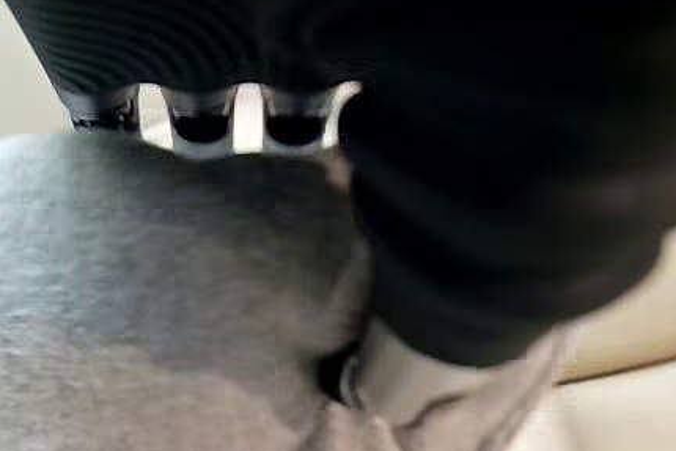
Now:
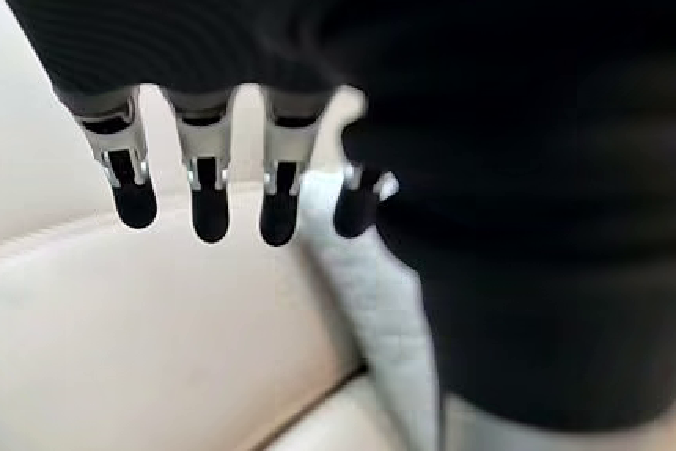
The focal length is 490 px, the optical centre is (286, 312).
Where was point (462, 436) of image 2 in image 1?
on the gripper
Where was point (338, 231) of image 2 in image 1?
moved
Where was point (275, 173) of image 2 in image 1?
moved
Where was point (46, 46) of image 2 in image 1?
on the gripper
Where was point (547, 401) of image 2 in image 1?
on the gripper
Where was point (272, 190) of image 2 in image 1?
moved
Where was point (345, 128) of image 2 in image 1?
on the gripper
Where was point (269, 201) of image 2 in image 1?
moved
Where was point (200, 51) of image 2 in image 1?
on the gripper
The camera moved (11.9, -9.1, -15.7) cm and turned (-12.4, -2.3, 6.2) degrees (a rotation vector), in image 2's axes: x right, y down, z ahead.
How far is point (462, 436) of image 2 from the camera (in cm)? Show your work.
In image 1: it moves with the camera, so can't triangulate
Depth ≈ 7.5 cm
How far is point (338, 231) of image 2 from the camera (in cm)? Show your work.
In image 1: it moved, so can't triangulate
Depth ≈ 17.1 cm
